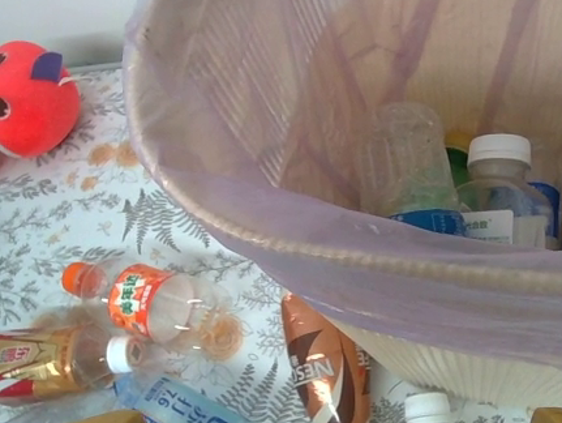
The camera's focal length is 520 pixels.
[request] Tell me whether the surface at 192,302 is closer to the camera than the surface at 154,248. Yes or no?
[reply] Yes
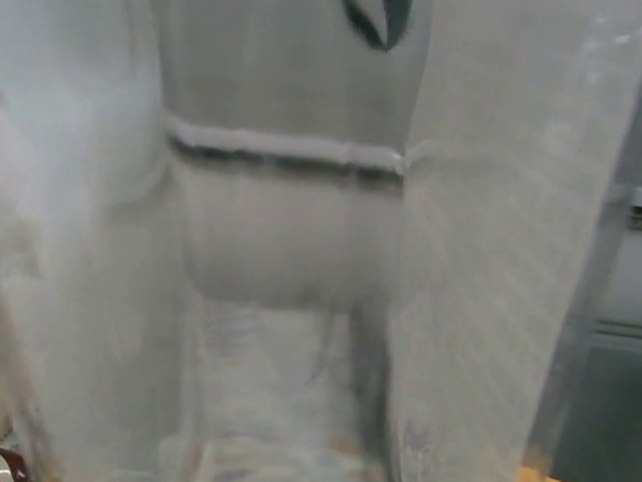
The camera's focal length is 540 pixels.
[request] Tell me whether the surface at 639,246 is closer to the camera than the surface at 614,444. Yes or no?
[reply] No
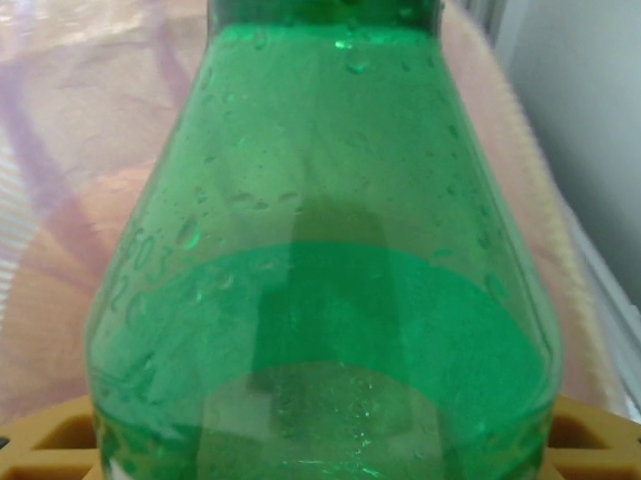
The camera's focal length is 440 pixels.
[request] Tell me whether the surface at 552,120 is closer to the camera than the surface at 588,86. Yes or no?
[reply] No
